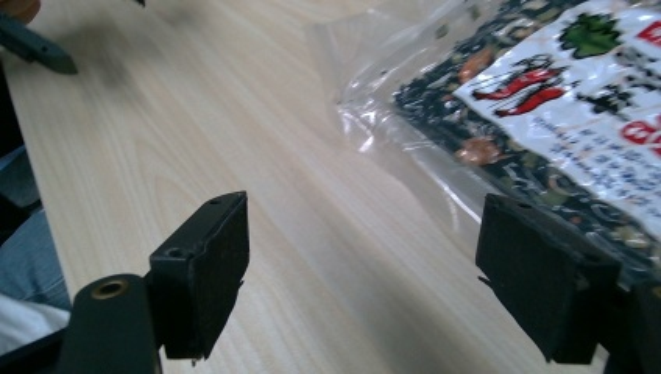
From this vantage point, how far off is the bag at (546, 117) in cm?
15 centimeters
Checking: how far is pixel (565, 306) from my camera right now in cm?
7 centimeters
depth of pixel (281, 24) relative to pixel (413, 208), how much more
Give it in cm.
9 centimeters
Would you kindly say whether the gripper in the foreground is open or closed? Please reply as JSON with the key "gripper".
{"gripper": "open"}
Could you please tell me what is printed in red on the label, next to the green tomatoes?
There are no green tomatoes; it's a green leafy shape.
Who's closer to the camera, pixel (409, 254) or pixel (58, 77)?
pixel (409, 254)
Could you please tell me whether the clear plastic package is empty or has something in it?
The clear plastic package has something in it.
